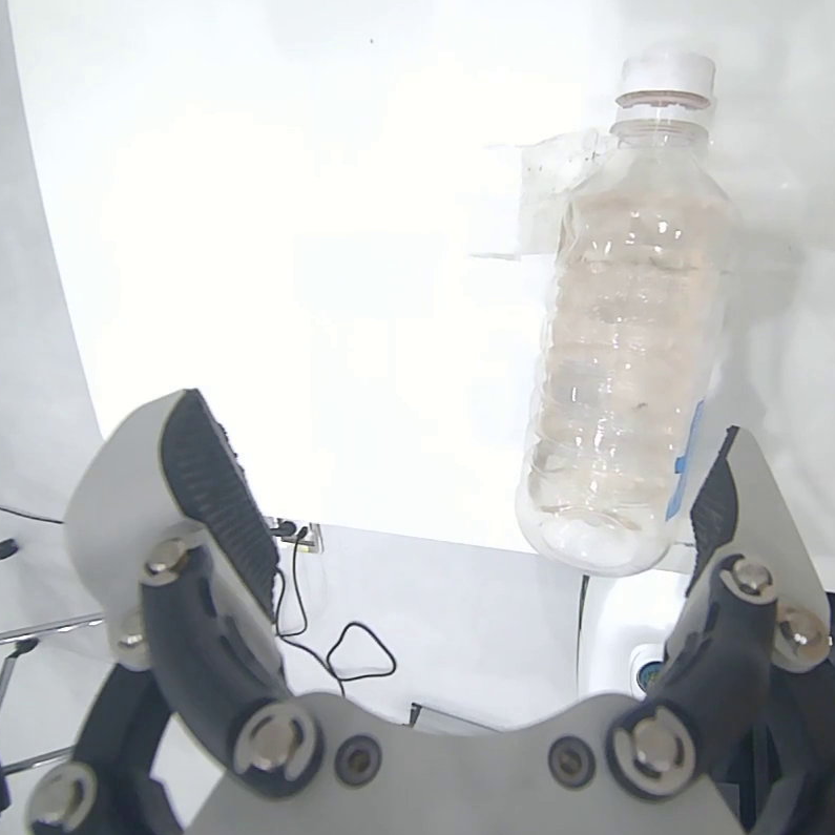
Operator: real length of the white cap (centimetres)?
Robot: 2.8
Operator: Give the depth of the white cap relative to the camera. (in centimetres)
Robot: 14.6
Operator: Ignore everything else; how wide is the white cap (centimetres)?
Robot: 1.9
